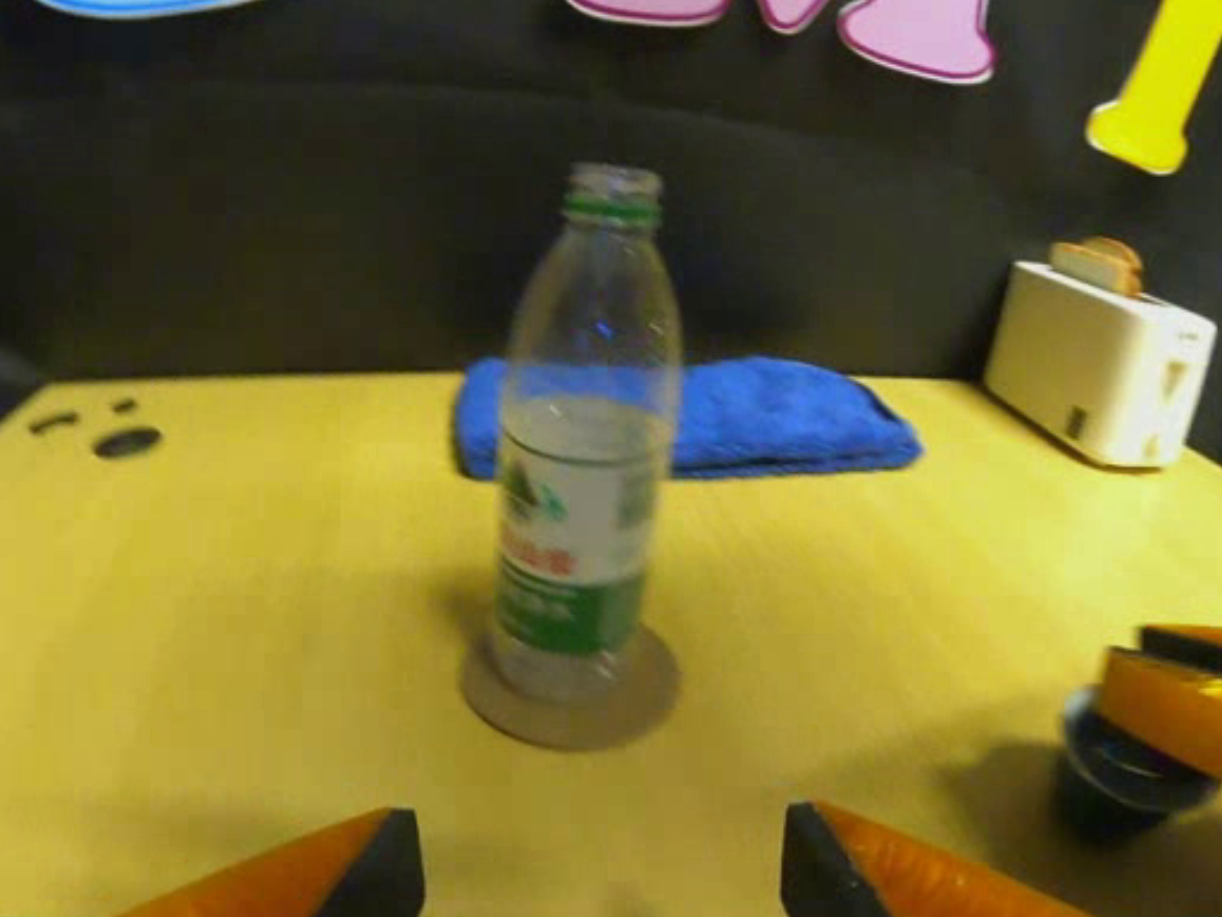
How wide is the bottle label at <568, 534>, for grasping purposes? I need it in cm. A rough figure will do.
5 centimetres
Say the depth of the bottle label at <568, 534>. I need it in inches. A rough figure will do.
10 inches
